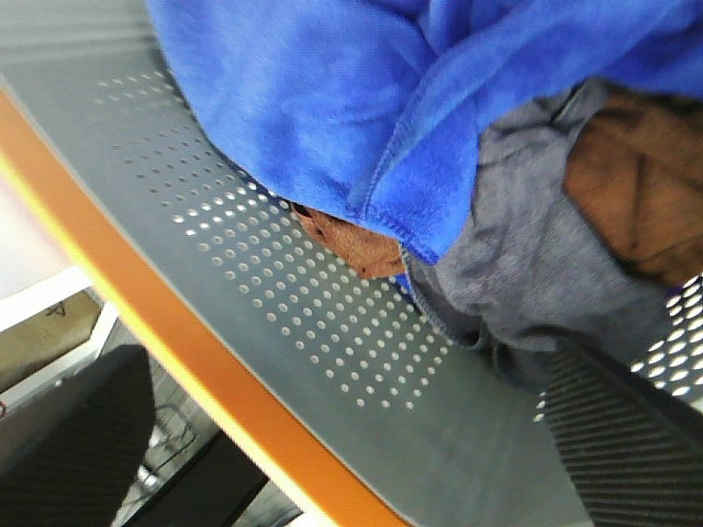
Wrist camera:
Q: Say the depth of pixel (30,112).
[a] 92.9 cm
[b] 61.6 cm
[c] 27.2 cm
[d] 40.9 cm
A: c
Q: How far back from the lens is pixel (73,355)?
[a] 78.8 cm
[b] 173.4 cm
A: b
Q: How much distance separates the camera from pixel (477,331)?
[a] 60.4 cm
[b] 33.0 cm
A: b
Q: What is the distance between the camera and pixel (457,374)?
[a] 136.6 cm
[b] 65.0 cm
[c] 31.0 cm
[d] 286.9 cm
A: c
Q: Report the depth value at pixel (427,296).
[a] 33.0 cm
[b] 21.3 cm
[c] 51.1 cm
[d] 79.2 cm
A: a
